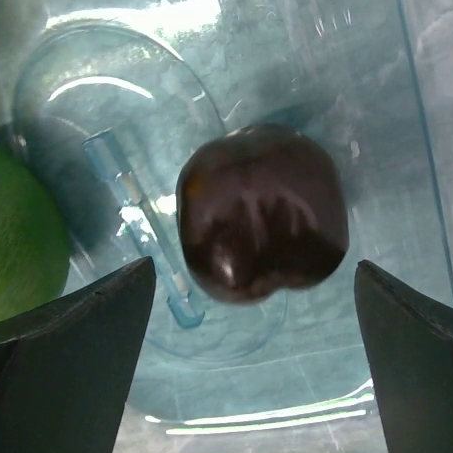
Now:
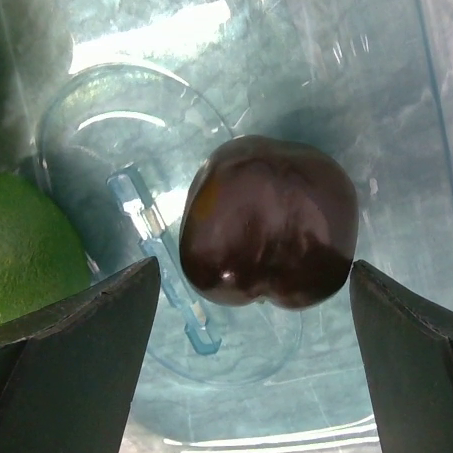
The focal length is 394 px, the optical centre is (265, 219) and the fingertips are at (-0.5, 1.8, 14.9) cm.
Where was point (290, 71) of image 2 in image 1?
[267, 29]
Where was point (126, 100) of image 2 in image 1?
[100, 64]
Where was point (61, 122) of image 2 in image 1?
[35, 88]
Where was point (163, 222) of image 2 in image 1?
[141, 190]
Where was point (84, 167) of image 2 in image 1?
[60, 135]
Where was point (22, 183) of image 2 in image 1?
out of view
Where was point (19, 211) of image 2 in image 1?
out of view
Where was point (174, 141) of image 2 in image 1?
[151, 106]
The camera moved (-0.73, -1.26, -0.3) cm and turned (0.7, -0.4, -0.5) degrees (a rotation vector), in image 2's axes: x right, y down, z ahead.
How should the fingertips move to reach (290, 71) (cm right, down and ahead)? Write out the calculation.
In image 1: (267, 29)
Lens distortion: small
With the camera's turn undone = (267, 29) rotated by (-0.7, 0.4, 0.5) degrees = (271, 35)
Parallax in y = 35 − 71 = -36 px
Pixels from centre = 35 − 219 = -184 px
Depth = (focal length × move down − pixels from centre × move ahead) ÷ parallax = (394 × (-1.26) − (-184) × (-0.3)) ÷ (-36) = (-496.44 − 55.2) ÷ (-36) = -551.64 ÷ (-36) = 15.3 cm
Right of the camera = (x − centre x) × depth ÷ focal length = (290 − 265) × 15.3 ÷ 394 = 1.0 cm
Down from the camera = (y − centre y) × depth ÷ focal length = (71 − 219) × 15.3 ÷ 394 = -5.7 cm
Offset = (right, down, depth) − fingertips = (1.0, -5.7, 15.3) − (-0.5, 1.8, 14.9) = (1.5, -7.5, 0.4) cm
Between the fingers? no
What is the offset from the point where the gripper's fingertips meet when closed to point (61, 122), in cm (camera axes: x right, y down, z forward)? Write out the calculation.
In image 1: (35, 88)
Lens distortion: small
With the camera's turn undone = (35, 88) rotated by (-0.7, 0.4, 0.5) degrees = (41, 92)
Parallax in y = 92 − 122 = -30 px
Pixels from centre = 92 − 219 = -127 px
Depth = (focal length × move down − pixels from centre × move ahead) ÷ parallax = (394 × (-1.26) − (-127) × (-0.3)) ÷ (-30) = (-496.44 − 38.1) ÷ (-30) = -534.54 ÷ (-30) = 17.8 cm
Right of the camera = (x − centre x) × depth ÷ focal length = (61 − 265) × 17.8 ÷ 394 = -9.2 cm
Down from the camera = (y − centre y) × depth ÷ focal length = (122 − 219) × 17.8 ÷ 394 = -4.4 cm
Offset = (right, down, depth) − fingertips = (-9.2, -4.4, 17.8) − (-0.5, 1.8, 14.9) = (-8.7, -6.2, 2.9) cm
Between the fingers? no
